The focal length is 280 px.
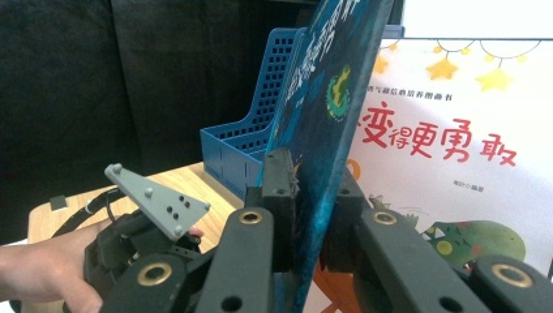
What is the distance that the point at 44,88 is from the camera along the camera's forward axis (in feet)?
3.019

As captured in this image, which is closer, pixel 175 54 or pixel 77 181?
pixel 77 181

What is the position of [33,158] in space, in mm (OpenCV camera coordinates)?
(-820, 8, 951)

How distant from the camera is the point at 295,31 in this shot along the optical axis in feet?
2.030

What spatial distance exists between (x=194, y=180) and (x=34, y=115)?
0.756m

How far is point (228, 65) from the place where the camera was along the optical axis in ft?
4.310

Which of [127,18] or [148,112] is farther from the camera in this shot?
[148,112]

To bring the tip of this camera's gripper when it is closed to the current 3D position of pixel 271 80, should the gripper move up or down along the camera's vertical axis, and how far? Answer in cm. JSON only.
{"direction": "up", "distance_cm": 17.2}

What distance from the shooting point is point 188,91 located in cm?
123.4

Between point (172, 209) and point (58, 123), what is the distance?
101.3cm

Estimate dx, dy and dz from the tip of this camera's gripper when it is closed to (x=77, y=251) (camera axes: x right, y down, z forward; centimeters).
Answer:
(-17.4, 7.3, 12.2)

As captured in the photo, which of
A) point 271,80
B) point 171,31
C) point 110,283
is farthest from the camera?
point 171,31

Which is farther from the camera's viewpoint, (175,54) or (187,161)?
(187,161)

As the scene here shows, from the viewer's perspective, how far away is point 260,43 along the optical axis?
54.48 inches

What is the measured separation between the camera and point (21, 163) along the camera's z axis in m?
0.935

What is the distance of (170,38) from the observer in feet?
3.738

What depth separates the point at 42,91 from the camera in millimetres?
918

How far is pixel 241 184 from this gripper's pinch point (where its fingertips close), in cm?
36.5

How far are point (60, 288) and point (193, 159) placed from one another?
1152 mm

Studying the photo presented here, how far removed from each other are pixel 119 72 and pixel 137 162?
36.3 centimetres

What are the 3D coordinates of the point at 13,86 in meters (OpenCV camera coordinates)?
(-0.812, -0.215, 0.873)

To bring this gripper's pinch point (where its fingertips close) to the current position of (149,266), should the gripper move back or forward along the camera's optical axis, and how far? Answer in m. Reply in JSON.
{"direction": "back", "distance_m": 0.055}

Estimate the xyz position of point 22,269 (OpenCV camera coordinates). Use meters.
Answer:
(-0.202, 0.091, 0.225)

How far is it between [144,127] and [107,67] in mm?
255

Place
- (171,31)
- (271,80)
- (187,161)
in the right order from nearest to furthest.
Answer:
(271,80) < (171,31) < (187,161)

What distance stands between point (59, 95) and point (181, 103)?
0.429 metres

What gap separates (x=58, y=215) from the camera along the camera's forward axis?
1.462ft
